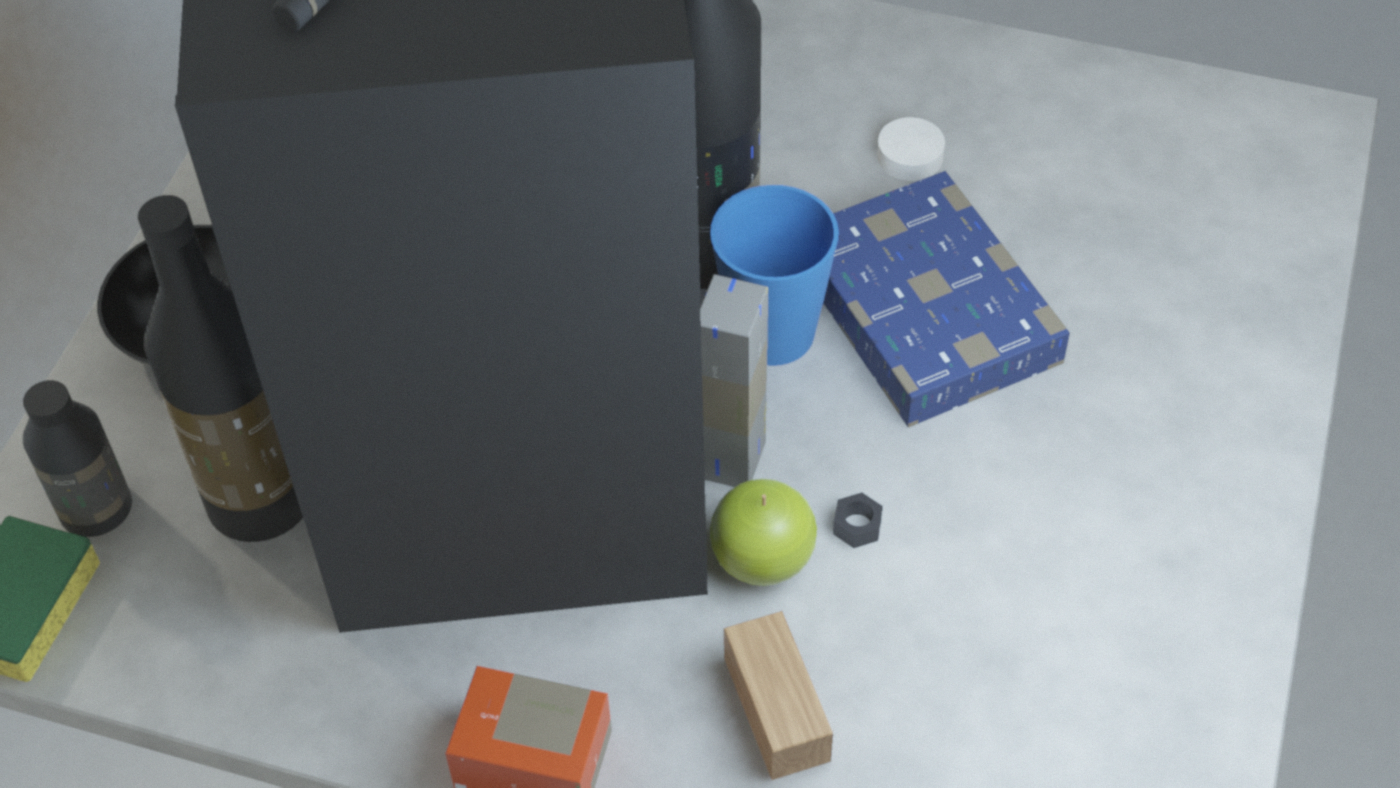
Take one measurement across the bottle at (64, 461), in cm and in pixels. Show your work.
Physical span ≈ 5.1 cm
Edge pixels: (37, 474), (108, 441)
Apparent span = √((108 − 37)² + (474 − 441)²) = 78 px
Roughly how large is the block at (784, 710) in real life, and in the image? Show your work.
Physical span ≈ 10.3 cm
Edge pixels: (749, 620), (807, 768)
Apparent span = √((807 − 749)² + (768 − 620)²) = 159 px
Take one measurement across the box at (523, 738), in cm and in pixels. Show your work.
Physical span ≈ 9.6 cm
Edge pixels: (456, 724), (604, 755)
Apparent span = √((604 − 456)² + (755 − 724)²) = 151 px
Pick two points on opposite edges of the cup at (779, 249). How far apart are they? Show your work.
Physical span ≈ 10.8 cm
Edge pixels: (747, 189), (817, 322)
Apparent span = √((817 − 747)² + (322 − 189)²) = 150 px
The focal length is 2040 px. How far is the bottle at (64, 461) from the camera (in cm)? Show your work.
Depth = focal length × physical span ÷ apparent span = 2040 × 5.1 ÷ 78 = 133.4 cm
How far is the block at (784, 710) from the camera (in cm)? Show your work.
Depth = focal length × physical span ÷ apparent span = 2040 × 10.3 ÷ 159 = 132.2 cm
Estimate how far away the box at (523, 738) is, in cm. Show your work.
Depth = focal length × physical span ÷ apparent span = 2040 × 9.6 ÷ 151 = 129.7 cm
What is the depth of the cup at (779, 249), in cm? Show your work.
Depth = focal length × physical span ÷ apparent span = 2040 × 10.8 ÷ 150 = 146.9 cm
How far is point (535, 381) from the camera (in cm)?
118.4
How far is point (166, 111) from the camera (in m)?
2.80
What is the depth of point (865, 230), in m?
1.54
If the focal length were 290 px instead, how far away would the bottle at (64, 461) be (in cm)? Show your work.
Depth = focal length × physical span ÷ apparent span = 290 × 5.1 ÷ 78 = 19.0 cm
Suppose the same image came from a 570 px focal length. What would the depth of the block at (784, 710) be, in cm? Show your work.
Depth = focal length × physical span ÷ apparent span = 570 × 10.3 ÷ 159 = 36.9 cm
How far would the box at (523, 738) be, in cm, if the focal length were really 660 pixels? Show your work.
Depth = focal length × physical span ÷ apparent span = 660 × 9.6 ÷ 151 = 42.0 cm
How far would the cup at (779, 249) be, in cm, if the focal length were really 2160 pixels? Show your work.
Depth = focal length × physical span ÷ apparent span = 2160 × 10.8 ÷ 150 = 155.5 cm
